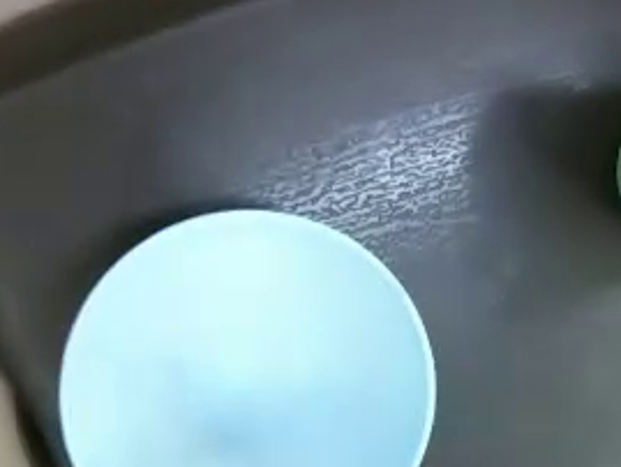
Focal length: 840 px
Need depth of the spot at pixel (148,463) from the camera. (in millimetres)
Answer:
It's roughly 259 mm from the lens.
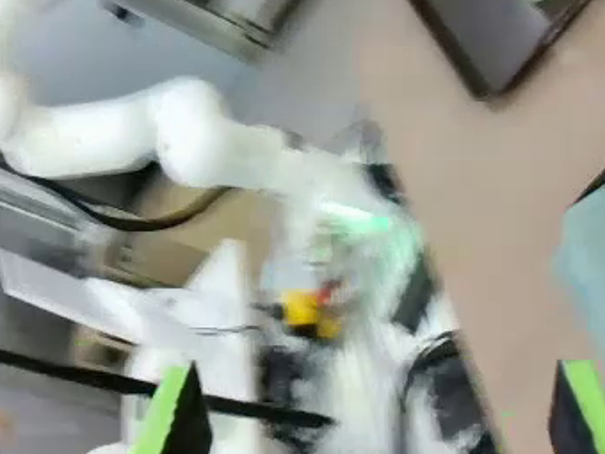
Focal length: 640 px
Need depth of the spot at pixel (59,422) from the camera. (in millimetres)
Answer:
It's roughly 2863 mm from the lens.
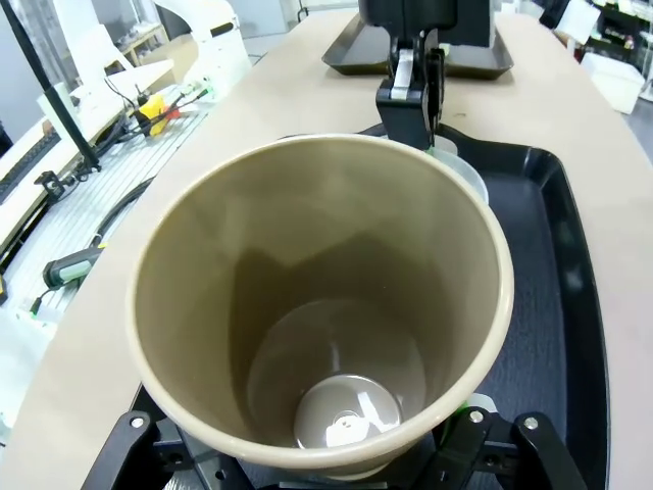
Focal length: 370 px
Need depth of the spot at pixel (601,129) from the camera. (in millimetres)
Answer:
It's roughly 359 mm from the lens.
